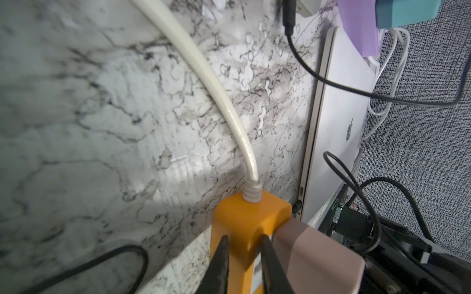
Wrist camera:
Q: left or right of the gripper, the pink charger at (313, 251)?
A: I'd say right.
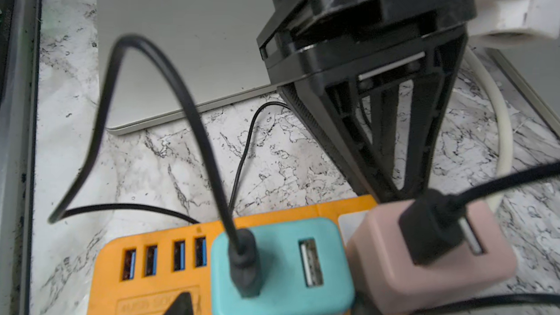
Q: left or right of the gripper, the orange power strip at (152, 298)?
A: I'd say left.
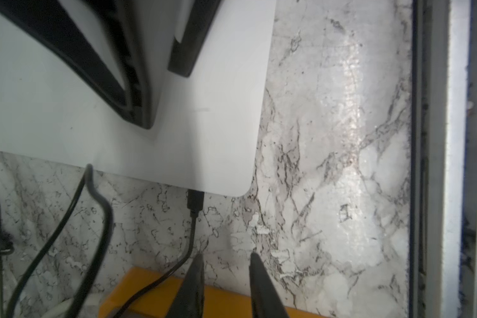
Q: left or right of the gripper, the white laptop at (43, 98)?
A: I'd say left.
